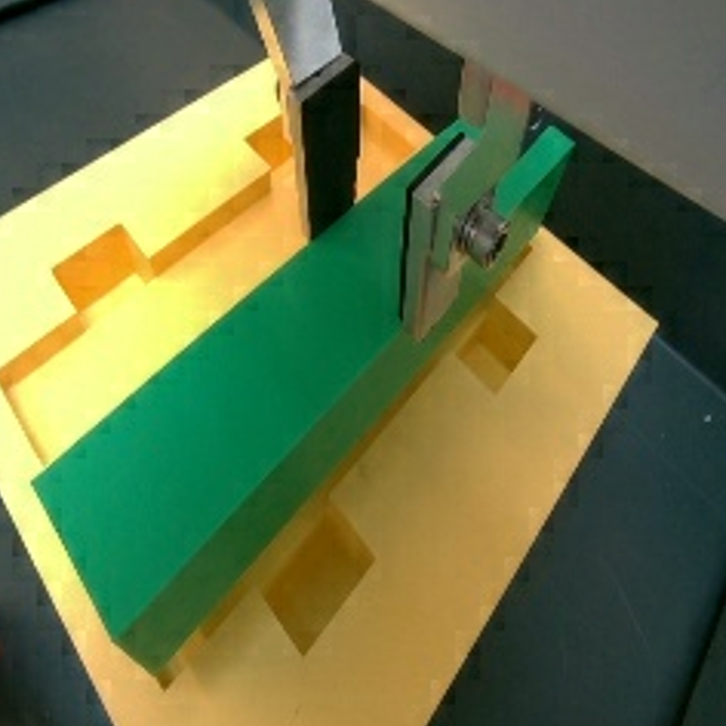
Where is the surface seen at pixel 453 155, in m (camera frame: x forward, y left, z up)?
(0.110, -0.021, 0.036)

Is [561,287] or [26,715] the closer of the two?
[26,715]

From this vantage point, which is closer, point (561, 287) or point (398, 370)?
point (398, 370)

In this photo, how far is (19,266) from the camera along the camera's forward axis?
195mm

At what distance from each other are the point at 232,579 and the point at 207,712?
0.032 metres

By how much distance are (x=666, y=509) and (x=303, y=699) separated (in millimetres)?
194

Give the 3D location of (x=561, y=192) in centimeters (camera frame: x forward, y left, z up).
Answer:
(29.4, -12.1, 7.8)

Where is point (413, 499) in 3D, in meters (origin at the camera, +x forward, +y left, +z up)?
(0.170, -0.018, -0.036)

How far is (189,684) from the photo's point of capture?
5.42 inches

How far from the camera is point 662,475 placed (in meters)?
0.246

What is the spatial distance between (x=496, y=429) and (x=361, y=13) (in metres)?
0.278

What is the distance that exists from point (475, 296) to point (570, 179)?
14.2cm

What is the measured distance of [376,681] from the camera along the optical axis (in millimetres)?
143

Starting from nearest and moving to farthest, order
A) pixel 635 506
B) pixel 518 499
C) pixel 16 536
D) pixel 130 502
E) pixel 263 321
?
pixel 130 502
pixel 263 321
pixel 518 499
pixel 16 536
pixel 635 506

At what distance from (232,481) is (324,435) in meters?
0.028

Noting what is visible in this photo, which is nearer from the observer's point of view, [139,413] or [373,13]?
[139,413]

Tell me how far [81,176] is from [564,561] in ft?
0.861

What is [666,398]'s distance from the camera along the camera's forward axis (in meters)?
0.267

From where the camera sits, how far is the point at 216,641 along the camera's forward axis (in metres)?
0.143

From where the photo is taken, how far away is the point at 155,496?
110 mm

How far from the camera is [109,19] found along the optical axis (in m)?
0.374

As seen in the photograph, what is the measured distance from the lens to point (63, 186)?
21.7 cm

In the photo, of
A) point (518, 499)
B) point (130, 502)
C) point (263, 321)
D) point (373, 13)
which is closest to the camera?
point (130, 502)
